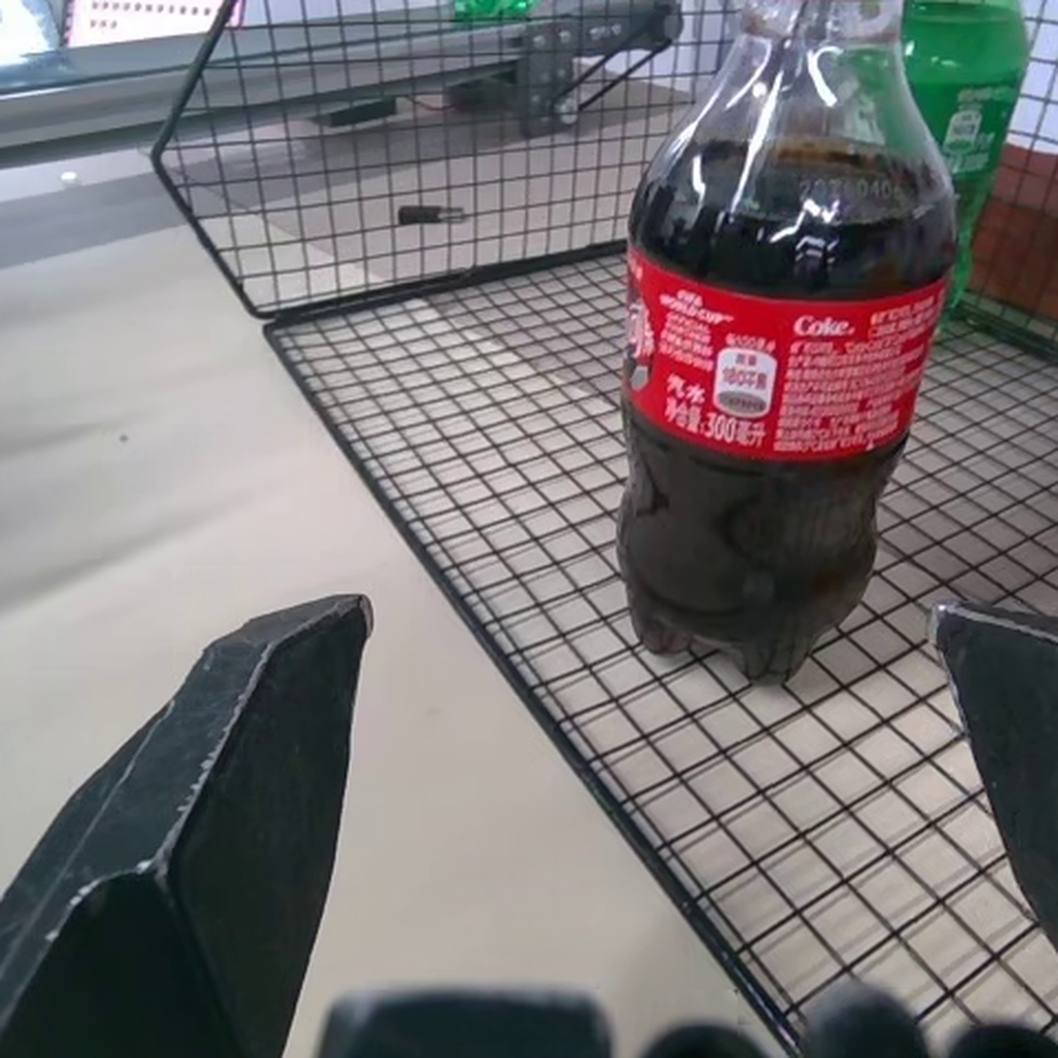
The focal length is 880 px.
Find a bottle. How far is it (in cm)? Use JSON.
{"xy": [796, 208], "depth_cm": 15.2}
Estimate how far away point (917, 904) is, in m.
0.170
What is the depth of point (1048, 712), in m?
0.081
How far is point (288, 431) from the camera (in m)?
0.304
